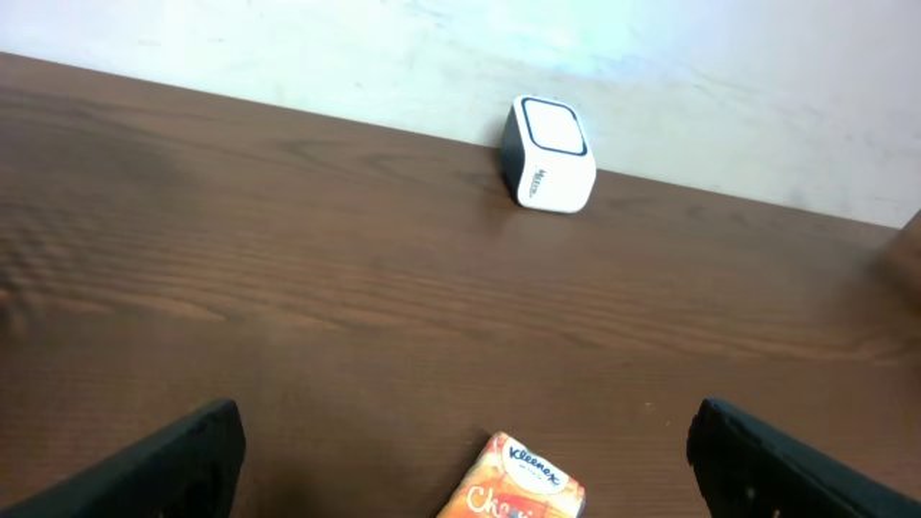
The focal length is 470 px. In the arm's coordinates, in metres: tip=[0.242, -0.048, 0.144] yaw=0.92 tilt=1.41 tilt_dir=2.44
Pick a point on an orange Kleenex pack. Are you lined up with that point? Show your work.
Orange Kleenex pack: pixel (525, 482)
Where the gripper would land if it went straight down: below the image
Gap right in the image ≈ 0.070 m
Gap up in the image ≈ 0.065 m
Image right, in the arm's axes = (cos(yaw), sin(yaw)) = (cos(0.92), sin(0.92)) = (0.606, 0.796)
Image up, in the arm's axes = (-sin(yaw), cos(yaw)) = (-0.796, 0.606)
Move = gap right × image right + gap up × image up = 0.070 × (0.606, 0.796) + 0.065 × (-0.796, 0.606) = (-0.009, 0.095) m
Goal = tip + move = (0.242, -0.048) + (-0.009, 0.095) = (0.233, 0.047) m
Length of the move = √((-0.009)² + 0.095²) = 0.095 m
Lined up (within 0.02 m)? 0.095 ≥ 0.02, so no
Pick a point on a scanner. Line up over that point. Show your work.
Scanner: pixel (549, 153)
Where the gripper would land if it went straight down: below the image
Gap right in the image ≈ 0.116 m
Gap up in the image ≈ 0.402 m
Image right, in the arm's axes = (cos(yaw), sin(yaw)) = (cos(0.92), sin(0.92)) = (0.606, 0.796)
Image up, in the arm's axes = (-sin(yaw), cos(yaw)) = (-0.796, 0.606)
Move = gap right × image right + gap up × image up = 0.116 × (0.606, 0.796) + 0.402 × (-0.796, 0.606) = (-0.250, 0.336) m
Goal = tip + move = (0.242, -0.048) + (-0.250, 0.336) = (-0.008, 0.288) m
Length of the move = √((-0.250)² + 0.336²) = 0.419 m
Already lined up (within 0.02 m)? 0.419 ≥ 0.02, so no
